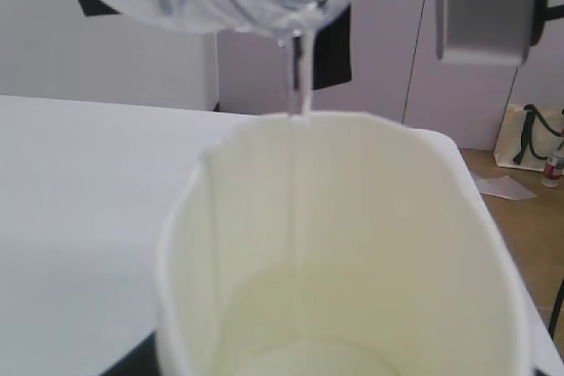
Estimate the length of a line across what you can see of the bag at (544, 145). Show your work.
Actual size ≈ 24.8 cm
Edge pixels: (541, 171), (549, 109)
Apparent size = √((549 − 541)² + (171 − 109)²) = 63 px
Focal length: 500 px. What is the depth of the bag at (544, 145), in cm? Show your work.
Distance from the camera = focal length × actual size ÷ apparent size = 500 × 24.8 ÷ 63 = 196.8 cm
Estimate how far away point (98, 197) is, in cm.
34.8
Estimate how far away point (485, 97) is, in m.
2.008
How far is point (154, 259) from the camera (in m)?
0.296
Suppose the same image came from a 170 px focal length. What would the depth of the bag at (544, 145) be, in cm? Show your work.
Distance from the camera = focal length × actual size ÷ apparent size = 170 × 24.8 ÷ 63 = 66.9 cm
